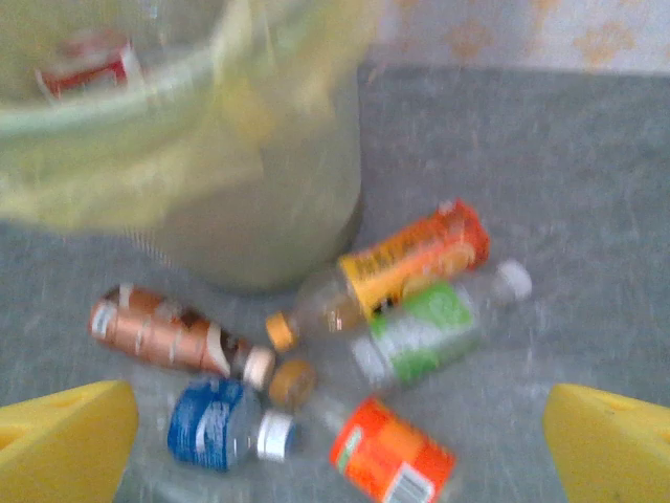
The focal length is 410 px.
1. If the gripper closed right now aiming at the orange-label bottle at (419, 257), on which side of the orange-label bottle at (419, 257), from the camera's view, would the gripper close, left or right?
left
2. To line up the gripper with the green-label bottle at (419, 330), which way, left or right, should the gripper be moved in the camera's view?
right
